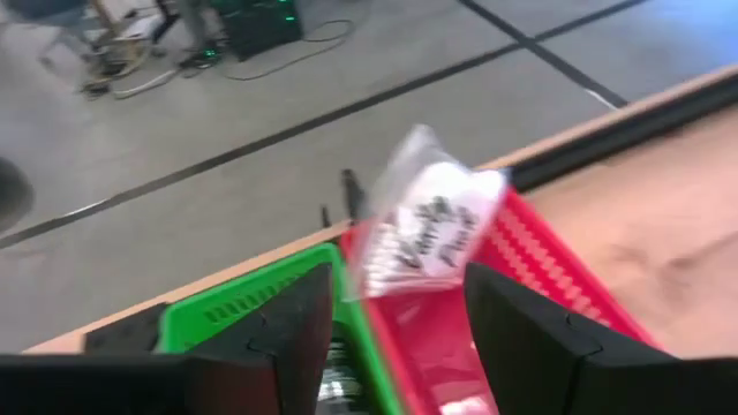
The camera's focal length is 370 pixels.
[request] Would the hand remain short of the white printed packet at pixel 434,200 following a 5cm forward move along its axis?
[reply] Yes.
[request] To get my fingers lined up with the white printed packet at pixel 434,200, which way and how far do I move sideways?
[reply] 0.9in to the right.
